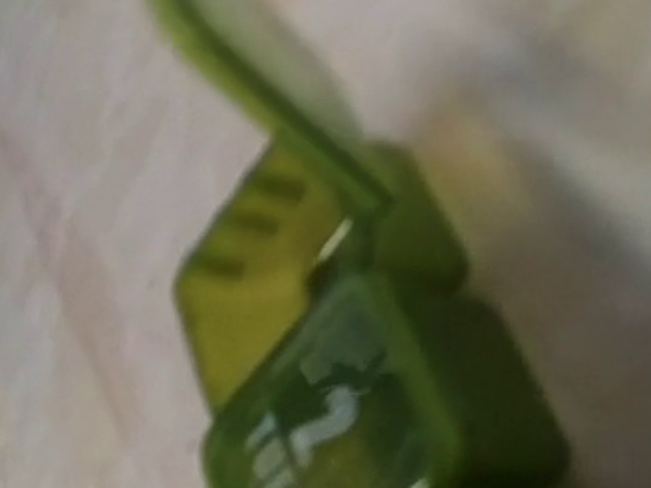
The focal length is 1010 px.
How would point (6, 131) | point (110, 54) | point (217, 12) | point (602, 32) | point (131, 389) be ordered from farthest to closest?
1. point (6, 131)
2. point (110, 54)
3. point (131, 389)
4. point (602, 32)
5. point (217, 12)

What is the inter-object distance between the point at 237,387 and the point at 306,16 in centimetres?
7.2

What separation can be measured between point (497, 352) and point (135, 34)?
0.137m

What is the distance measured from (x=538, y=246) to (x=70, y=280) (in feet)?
0.449

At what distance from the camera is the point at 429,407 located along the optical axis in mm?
102

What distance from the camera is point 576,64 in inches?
4.87

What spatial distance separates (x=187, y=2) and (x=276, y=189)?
0.139 ft

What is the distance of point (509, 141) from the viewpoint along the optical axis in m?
0.131

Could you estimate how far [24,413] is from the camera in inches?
9.55

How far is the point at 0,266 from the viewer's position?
0.886ft

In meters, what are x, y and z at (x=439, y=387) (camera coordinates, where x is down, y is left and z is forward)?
(0.015, -0.012, 0.104)

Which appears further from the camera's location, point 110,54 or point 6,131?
point 6,131

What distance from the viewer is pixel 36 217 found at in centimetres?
25.4

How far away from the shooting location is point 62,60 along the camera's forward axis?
25.7 centimetres

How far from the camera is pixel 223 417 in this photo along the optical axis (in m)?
0.128

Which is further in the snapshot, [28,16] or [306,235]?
[28,16]

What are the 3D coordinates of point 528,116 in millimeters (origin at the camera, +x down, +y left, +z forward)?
(-16, -26, 129)

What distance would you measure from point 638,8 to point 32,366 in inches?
6.93

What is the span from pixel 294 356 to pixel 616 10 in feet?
0.188

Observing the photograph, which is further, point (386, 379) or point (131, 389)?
point (131, 389)

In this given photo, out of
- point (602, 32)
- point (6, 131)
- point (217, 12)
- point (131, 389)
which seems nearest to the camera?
point (217, 12)

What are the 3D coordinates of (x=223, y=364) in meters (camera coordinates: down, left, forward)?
(0.016, 0.014, 0.137)

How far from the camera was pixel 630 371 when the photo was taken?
0.365 ft
